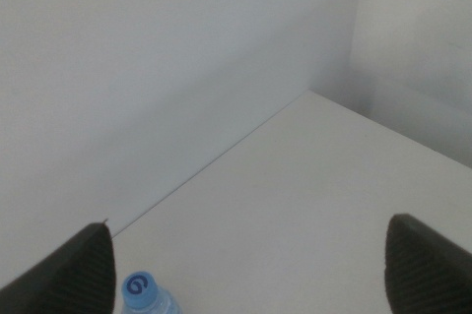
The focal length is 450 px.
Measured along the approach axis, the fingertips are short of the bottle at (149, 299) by 23.7 cm.
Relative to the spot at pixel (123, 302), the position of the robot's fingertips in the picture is higher.
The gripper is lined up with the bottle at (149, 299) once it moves 8.4 cm left and 22.0 cm down.
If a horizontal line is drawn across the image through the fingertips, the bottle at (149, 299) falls below it.
